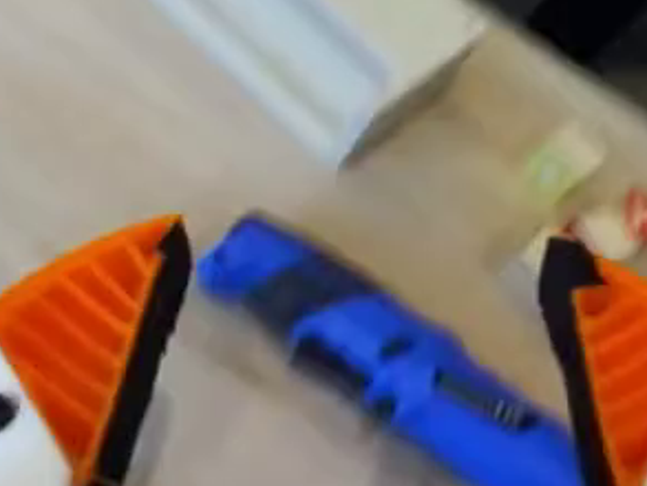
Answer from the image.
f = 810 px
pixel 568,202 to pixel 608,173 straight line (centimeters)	4.4
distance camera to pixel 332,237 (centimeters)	40.5
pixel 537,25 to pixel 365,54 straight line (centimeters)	124.7
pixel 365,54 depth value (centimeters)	40.7
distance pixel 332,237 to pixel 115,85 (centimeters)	13.1
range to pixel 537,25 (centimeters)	154.3
